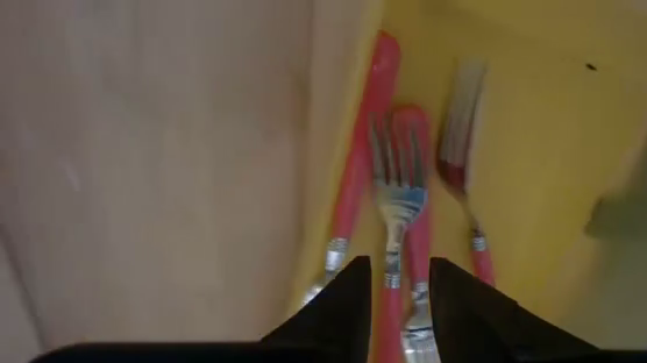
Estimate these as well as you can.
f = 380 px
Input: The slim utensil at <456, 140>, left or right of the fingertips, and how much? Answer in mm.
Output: right 32
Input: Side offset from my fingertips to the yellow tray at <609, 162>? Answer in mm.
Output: right 130
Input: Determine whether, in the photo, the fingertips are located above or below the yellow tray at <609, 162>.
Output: below
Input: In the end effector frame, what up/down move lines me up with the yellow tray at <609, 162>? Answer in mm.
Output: up 7
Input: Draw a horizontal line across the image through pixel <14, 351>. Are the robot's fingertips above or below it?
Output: above
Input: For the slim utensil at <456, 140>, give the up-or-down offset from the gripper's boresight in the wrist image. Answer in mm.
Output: up 24
